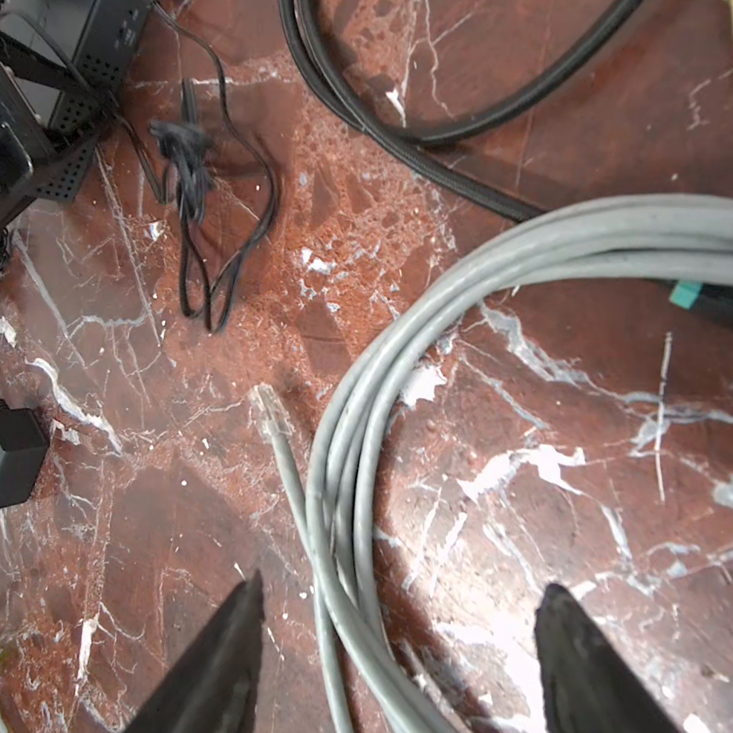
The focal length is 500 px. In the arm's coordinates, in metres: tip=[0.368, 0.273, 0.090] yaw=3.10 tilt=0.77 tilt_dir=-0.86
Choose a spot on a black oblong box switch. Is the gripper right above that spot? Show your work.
Black oblong box switch: at (12, 446)
Where the gripper would land: (523, 502)
Error right in the image ≈ -0.310 m
Error up in the image ≈ -0.008 m, after correcting for the viewing angle (in raw pixels, the point is above the landing spot)
Image right, in the arm's axes = (cos(yaw), sin(yaw)) = (cos(3.10), sin(3.10)) = (-0.999, 0.042)
Image up, in the arm's axes = (-sin(yaw), cos(yaw)) = (-0.042, -0.999)
Move = error right × image right + error up × image up = -0.310 × (-0.999, 0.042) + (-0.008) × (-0.042, -0.999) = (0.310, -0.005) m
Target = tip + move = (0.368, 0.273) + (0.310, -0.005) = (0.678, 0.268) m
Distance to move = √(0.310² + (-0.005)²) = 0.310 m
Lined up (within 0.02 m)? 0.310 ≥ 0.02, so no
